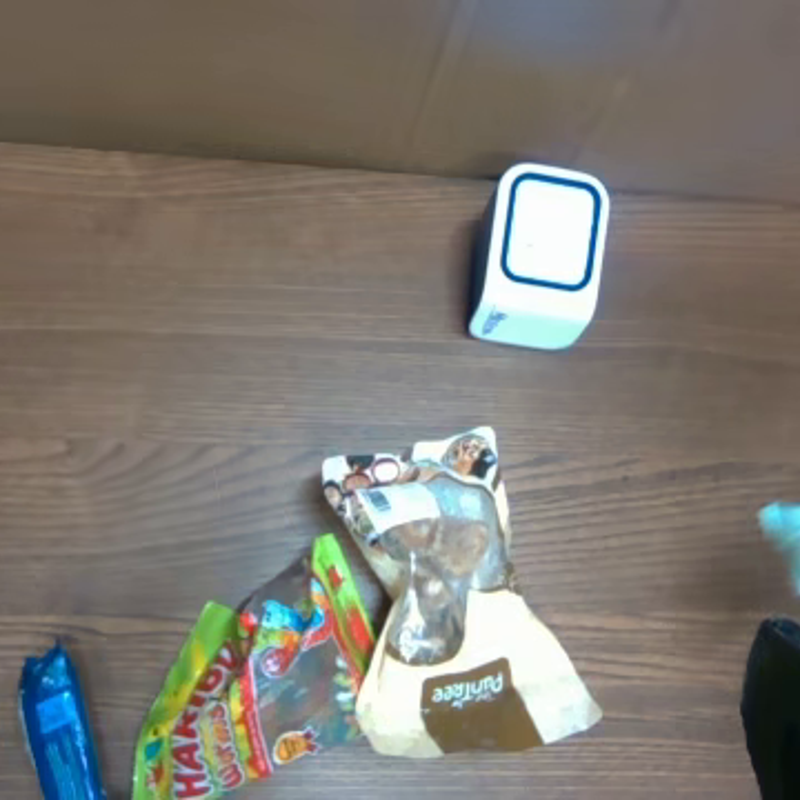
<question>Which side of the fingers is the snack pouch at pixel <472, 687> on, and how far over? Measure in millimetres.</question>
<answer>Right 73 millimeters.</answer>
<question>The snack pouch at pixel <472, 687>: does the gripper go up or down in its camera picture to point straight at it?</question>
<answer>Down.</answer>
